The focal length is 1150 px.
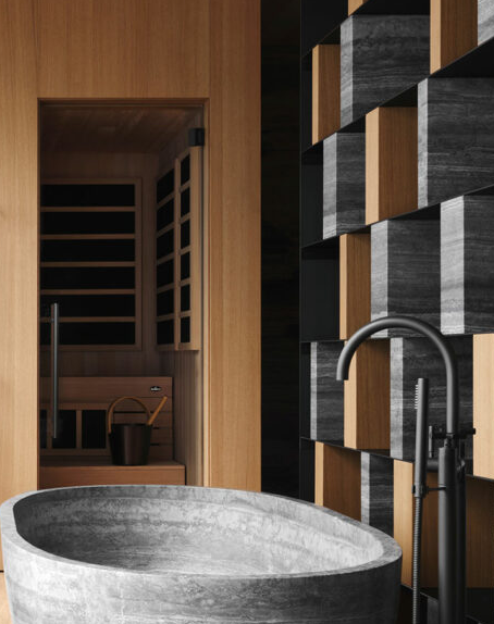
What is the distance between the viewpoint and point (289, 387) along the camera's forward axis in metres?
6.53

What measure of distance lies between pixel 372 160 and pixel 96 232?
4414mm

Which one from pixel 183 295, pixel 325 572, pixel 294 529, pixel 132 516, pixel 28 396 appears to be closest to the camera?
pixel 325 572

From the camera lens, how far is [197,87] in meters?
5.18

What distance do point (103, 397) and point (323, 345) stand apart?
313 cm

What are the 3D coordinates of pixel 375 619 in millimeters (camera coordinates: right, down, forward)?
(235, 561, 2095)

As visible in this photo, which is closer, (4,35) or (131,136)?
(4,35)

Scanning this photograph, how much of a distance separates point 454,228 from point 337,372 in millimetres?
492

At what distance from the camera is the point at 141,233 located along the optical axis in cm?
736

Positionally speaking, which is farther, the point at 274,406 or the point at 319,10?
the point at 274,406

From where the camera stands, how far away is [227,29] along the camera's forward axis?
5.20 meters

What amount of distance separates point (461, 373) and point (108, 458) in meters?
3.91

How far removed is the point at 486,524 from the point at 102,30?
3254mm

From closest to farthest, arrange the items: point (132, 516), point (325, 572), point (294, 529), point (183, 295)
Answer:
point (325, 572), point (294, 529), point (132, 516), point (183, 295)

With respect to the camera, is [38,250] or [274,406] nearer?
[38,250]

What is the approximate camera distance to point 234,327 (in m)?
5.13

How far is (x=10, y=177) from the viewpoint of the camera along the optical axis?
511 cm

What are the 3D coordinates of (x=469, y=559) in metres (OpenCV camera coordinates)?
(0.53, 0.59, 2.71)

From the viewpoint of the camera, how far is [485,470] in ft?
8.00

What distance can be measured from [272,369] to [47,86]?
219 centimetres

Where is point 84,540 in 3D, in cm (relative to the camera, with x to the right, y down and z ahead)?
(-50, 70, 351)

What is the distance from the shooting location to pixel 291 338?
21.4 feet

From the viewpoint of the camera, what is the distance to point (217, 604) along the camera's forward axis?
199 centimetres
